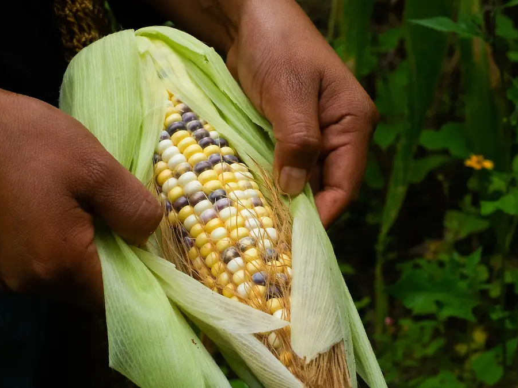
**Question:** how wide the corn cob is?
a: 54 mm b: 116 mm c: 25 mm d: 251 mm
**Answer:** a: 54 mm

**Question:** Measure the straight-line distance from the green leaf at (x=449, y=26) to the corn cob at (x=223, y=219).
a: 250 mm b: 153 mm
**Answer:** a: 250 mm

